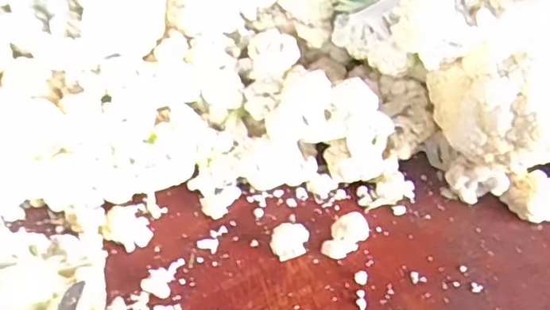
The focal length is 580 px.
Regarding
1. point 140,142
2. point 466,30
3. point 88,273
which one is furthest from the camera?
point 140,142

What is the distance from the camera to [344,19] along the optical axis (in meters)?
0.703

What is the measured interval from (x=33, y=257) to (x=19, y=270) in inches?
0.93

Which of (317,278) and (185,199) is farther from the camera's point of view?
(185,199)

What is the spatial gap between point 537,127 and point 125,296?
45.7 cm

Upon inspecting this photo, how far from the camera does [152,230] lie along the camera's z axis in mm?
666

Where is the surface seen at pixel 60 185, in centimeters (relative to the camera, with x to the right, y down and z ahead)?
(-25.3, 3.6, 67.9)

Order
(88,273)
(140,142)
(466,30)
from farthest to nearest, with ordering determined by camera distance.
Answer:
(140,142) > (466,30) > (88,273)

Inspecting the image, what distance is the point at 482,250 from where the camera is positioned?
649 mm

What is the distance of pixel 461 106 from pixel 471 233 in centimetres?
15.3

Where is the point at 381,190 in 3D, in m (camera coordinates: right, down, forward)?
(0.131, 0.043, 0.705)

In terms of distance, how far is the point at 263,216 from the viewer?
68.7 cm

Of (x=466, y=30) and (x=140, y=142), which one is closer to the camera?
(x=466, y=30)

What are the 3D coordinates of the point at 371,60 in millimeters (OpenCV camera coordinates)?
(117, -114, 695)

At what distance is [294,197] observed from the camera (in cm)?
71.0

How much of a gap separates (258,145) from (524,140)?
0.292m

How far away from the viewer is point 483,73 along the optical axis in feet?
1.983

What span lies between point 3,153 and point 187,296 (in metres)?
0.273

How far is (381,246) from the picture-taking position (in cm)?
65.4

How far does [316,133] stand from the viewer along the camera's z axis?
676 mm

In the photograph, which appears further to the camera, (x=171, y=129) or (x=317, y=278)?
(x=171, y=129)

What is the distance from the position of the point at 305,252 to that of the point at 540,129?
10.88 inches

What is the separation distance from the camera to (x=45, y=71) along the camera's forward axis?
70.4cm
